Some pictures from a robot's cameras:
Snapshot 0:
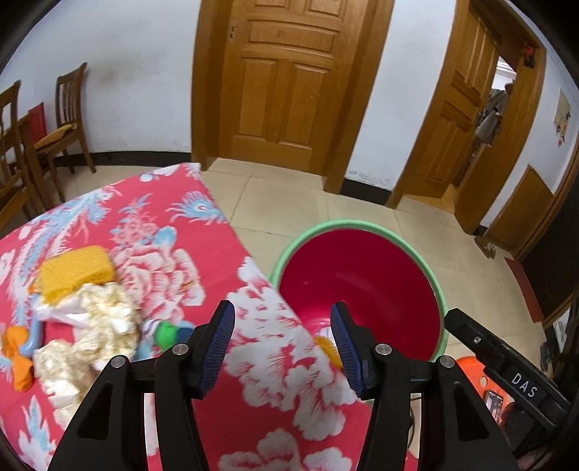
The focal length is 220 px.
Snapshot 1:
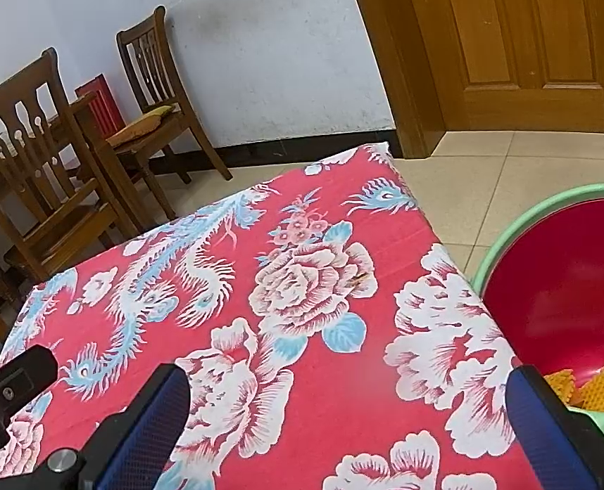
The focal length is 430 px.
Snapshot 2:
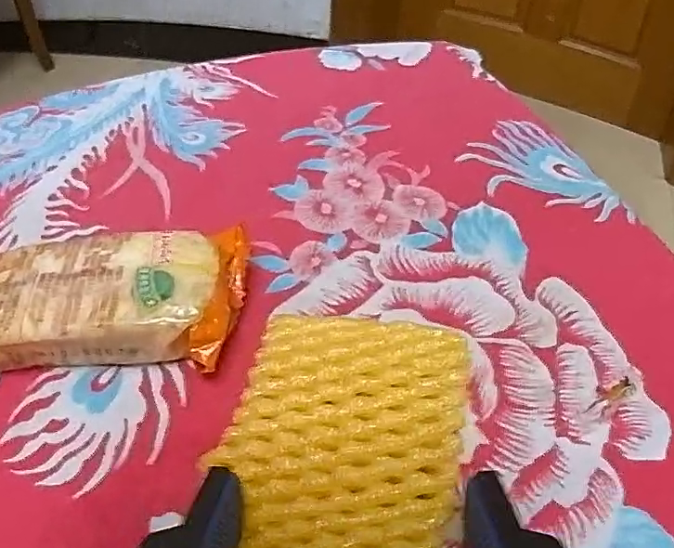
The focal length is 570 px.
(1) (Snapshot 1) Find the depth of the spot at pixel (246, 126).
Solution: 199.4 centimetres.
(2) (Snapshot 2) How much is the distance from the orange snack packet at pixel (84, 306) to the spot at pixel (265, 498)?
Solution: Around 7.3 centimetres.
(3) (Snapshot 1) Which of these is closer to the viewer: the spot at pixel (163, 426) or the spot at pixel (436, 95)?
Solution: The spot at pixel (163, 426) is nearer.
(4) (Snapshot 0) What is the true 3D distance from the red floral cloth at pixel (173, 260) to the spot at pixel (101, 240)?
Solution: Approximately 11.3 centimetres.
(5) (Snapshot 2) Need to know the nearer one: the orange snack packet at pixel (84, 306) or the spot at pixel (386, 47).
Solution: The orange snack packet at pixel (84, 306) is closest.
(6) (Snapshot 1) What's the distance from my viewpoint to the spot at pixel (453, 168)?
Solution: I'd say 146.2 centimetres.
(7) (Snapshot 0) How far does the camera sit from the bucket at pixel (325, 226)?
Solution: About 31.1 centimetres.
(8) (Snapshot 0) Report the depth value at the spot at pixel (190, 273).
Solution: The spot at pixel (190, 273) sits about 20.4 centimetres away.
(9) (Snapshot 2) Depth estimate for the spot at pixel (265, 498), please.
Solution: Roughly 12.3 centimetres from the viewpoint.
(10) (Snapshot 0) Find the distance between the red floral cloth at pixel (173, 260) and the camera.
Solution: About 21.1 centimetres.
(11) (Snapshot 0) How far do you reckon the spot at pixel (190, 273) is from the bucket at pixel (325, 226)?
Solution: 19.2 centimetres or so.
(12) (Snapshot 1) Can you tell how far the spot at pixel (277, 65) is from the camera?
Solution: Its depth is about 167.0 centimetres.
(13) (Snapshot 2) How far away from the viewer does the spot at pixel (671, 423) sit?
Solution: About 14.8 centimetres from the camera.
